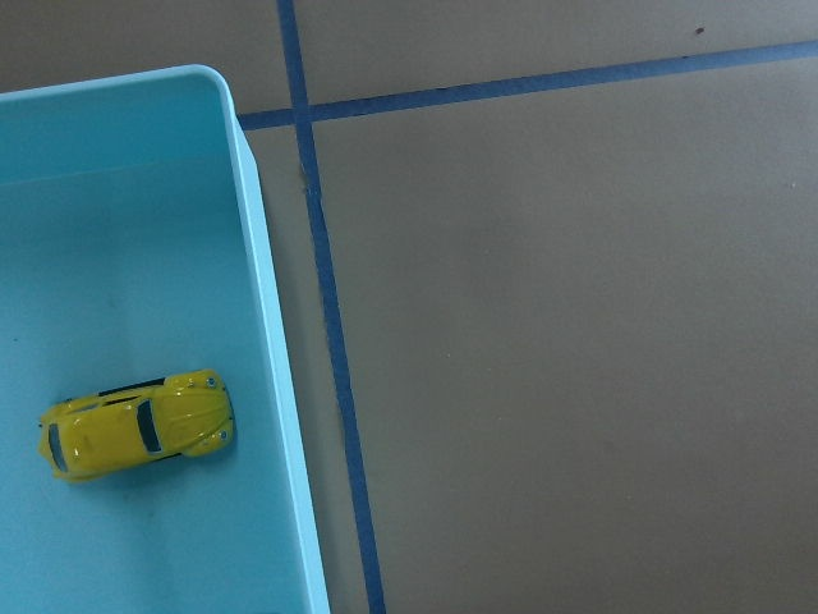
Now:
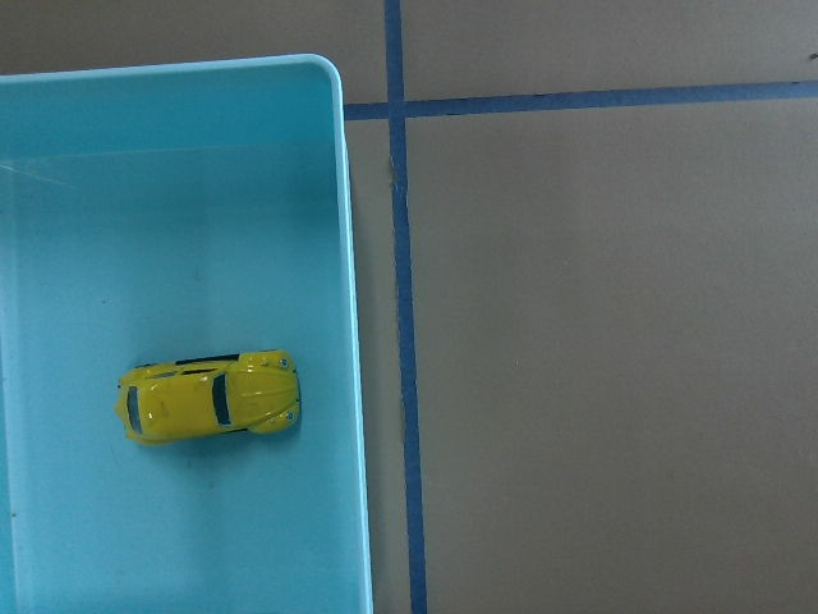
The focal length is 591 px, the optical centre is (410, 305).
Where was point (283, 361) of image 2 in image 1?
[209, 380]
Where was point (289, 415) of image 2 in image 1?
[222, 434]
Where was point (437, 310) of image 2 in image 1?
[364, 311]
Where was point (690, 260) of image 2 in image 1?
[605, 237]
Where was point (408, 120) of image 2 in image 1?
[314, 124]
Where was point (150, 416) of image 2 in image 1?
[76, 452]
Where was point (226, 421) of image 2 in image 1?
[156, 448]
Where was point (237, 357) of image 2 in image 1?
[162, 381]
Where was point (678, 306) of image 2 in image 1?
[597, 283]
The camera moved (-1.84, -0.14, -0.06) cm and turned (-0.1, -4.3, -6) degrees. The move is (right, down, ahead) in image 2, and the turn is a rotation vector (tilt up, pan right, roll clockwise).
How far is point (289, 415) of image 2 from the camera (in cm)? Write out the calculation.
Match in image 1: (222, 434)
Lens distortion: small
Corrected for the turn = (222, 434) rotated by (0.1, 4.3, 6) degrees = (258, 413)
Shift in x = 258 - 289 = -31 px
Pixels from centre = 258 - 410 = -152 px
Depth = (focal length * move right - pixels from centre * move ahead) / shift = (591 * (-1.84) - (-152) * (-0.06)) / (-31) = (-1087.44 - 9.12) / (-31) = -1096.56 / (-31) = 35.4 cm
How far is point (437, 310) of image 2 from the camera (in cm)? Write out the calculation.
Match in image 1: (364, 311)
Lens distortion: small
Corrected for the turn = (364, 311) rotated by (0.1, 4.3, 6) degrees = (408, 307)
Shift in x = 408 - 437 = -29 px
Pixels from centre = 408 - 410 = -2 px
Depth = (focal length * move right - pixels from centre * move ahead) / shift = (591 * (-1.84) - (-2) * (-0.06)) / (-29) = (-1087.44 - 0.12) / (-29) = -1087.56 / (-29) = 37.5 cm
